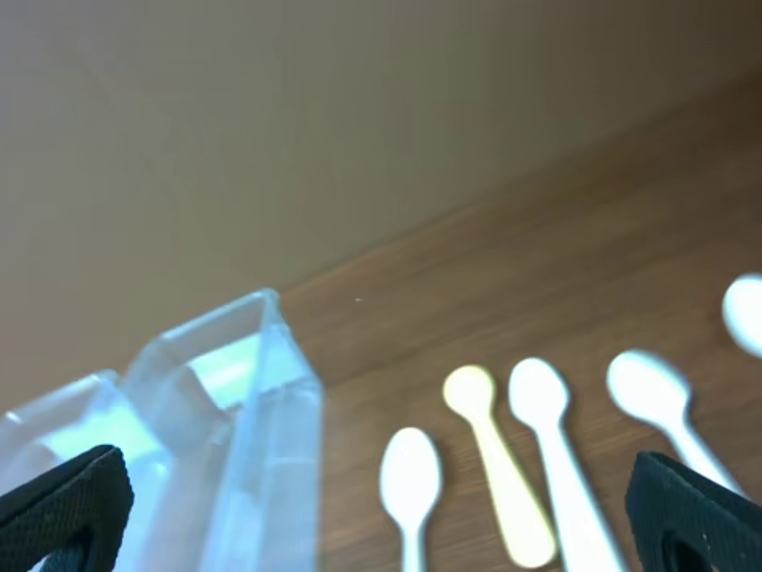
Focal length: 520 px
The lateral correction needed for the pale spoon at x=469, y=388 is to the right.
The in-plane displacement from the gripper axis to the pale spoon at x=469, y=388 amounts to 62mm right and 145mm down.
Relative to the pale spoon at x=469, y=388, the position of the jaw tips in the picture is lower.
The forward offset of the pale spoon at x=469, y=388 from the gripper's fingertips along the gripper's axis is 227mm.
